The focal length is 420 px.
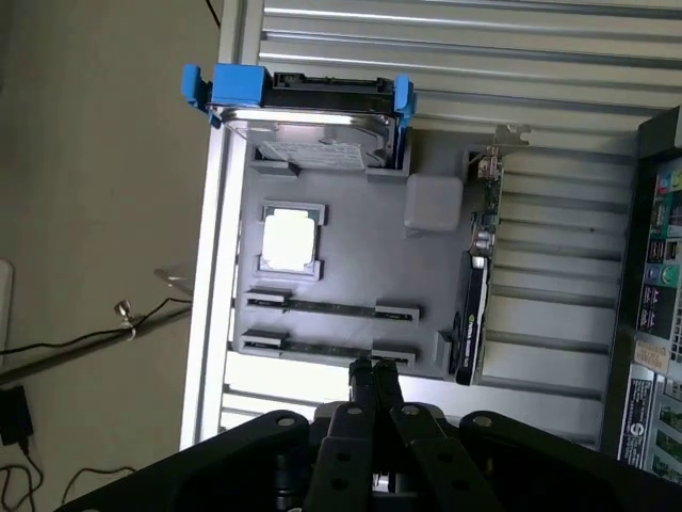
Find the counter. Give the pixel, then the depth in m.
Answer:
(555,64), 0.345 m

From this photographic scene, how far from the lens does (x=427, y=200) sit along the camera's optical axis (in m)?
0.216

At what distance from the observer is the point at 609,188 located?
1.127ft

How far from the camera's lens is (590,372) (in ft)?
1.153

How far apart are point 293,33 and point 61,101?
4.081 ft

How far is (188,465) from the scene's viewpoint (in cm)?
8.4

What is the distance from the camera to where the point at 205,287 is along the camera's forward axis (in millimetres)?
379

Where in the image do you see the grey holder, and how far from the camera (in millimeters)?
(351, 245), 358 millimeters

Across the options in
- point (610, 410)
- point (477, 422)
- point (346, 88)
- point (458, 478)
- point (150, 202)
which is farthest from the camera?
point (150, 202)

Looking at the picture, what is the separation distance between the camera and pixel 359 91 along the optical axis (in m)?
0.208

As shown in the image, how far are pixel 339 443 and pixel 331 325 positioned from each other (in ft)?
0.895

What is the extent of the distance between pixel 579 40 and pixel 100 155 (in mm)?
1303

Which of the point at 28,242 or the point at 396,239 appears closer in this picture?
the point at 396,239

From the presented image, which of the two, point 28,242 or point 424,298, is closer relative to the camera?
point 424,298

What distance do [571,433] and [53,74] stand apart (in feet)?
5.193

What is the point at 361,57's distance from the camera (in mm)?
362

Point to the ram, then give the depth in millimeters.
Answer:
(474,284), 278 millimeters

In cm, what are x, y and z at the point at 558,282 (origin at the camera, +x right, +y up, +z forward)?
(18.5, -1.8, 35.3)

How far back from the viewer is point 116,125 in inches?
49.12

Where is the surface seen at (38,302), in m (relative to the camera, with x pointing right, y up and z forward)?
(-0.933, -0.129, 1.283)
